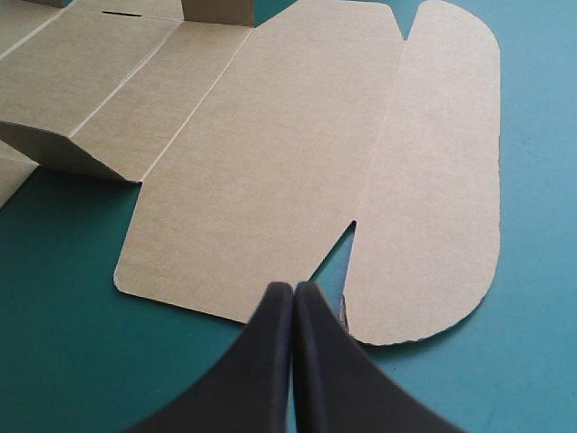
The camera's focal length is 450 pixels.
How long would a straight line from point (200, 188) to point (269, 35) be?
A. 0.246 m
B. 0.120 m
A
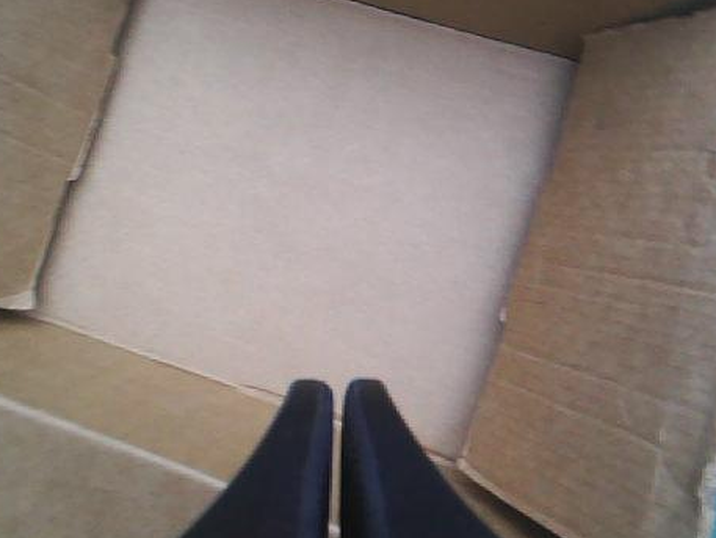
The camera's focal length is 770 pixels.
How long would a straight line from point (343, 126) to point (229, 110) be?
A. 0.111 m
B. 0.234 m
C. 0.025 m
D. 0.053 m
D
